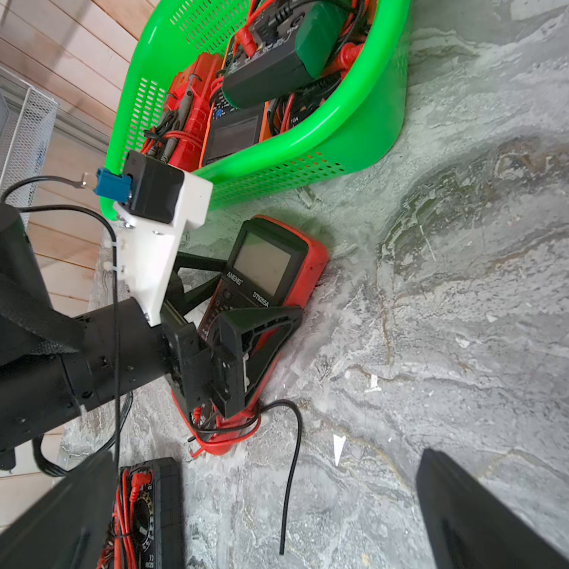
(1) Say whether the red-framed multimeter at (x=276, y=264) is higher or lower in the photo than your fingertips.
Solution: Higher.
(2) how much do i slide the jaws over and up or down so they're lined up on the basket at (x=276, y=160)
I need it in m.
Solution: 0.003 meters to the right, 0.062 meters up.
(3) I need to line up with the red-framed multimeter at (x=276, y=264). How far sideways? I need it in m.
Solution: 0.004 meters to the right.
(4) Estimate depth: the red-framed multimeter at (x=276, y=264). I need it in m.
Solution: About 0.257 meters.
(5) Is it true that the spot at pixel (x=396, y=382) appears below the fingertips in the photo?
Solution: No.
